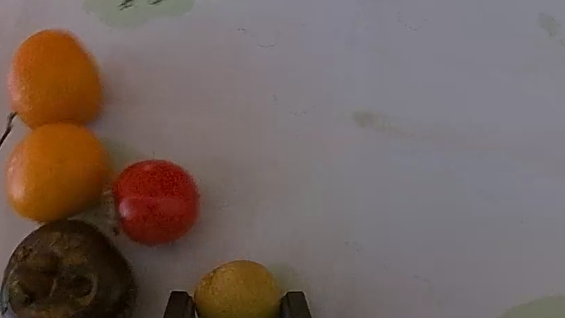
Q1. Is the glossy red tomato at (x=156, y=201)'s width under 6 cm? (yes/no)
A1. yes

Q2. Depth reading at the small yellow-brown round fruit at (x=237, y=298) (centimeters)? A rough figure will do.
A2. 12

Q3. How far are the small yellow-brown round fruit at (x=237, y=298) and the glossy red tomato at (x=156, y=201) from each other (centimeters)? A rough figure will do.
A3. 4

